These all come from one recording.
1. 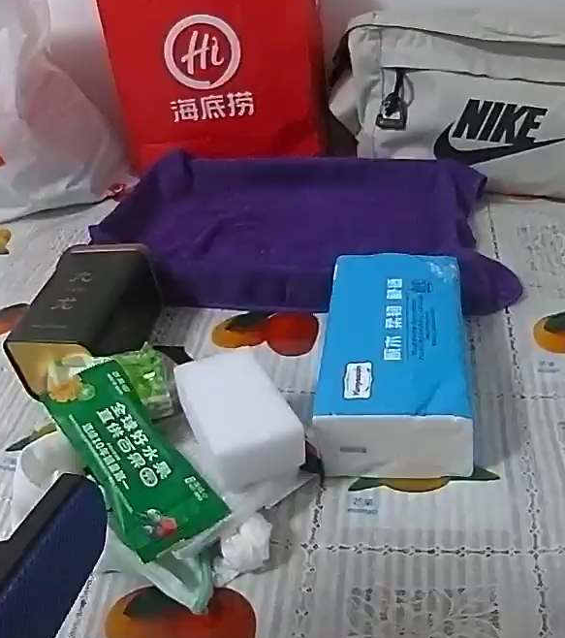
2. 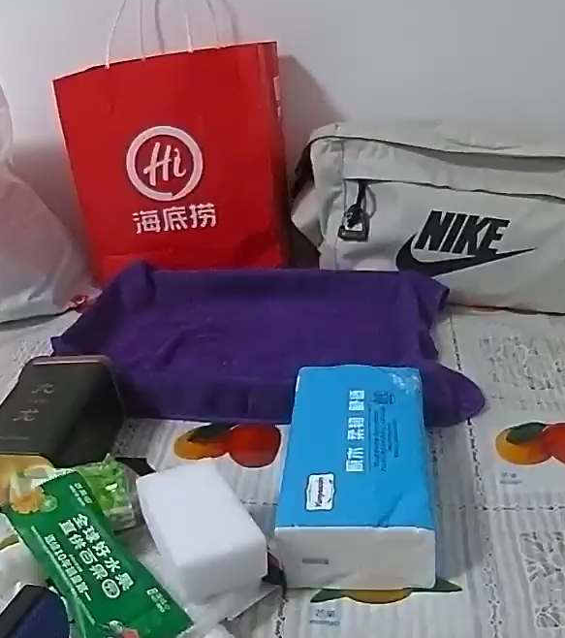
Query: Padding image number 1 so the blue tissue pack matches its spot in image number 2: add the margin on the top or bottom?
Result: Top.
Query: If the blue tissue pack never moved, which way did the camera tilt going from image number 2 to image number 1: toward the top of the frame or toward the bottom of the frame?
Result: Toward the bottom of the frame.
